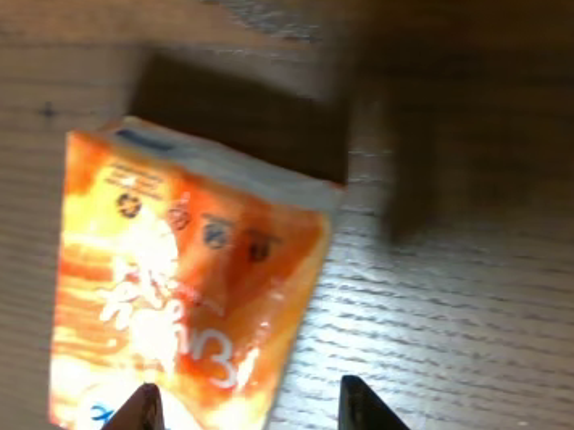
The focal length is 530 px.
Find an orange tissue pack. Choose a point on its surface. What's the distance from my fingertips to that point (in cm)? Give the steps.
Where the fingertips would meet: at (239, 426), depth ≈ 9.5 cm
Orange tissue pack: at (197, 226), depth ≈ 9.1 cm
Forward = object depth - fingertip depth = 9.1 - 9.5 = -0.4 cm
Right of the fingertips ≈ -0.7 cm
Down from the fingertips ≈ -3.6 cm
Distance = √(forward² + right² + down²) = √((-0.4)² + (-0.7)² + (-3.6)²) = 3.7 cm
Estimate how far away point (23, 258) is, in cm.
14.2
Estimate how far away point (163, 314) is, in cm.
9.9
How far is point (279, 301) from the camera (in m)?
0.09
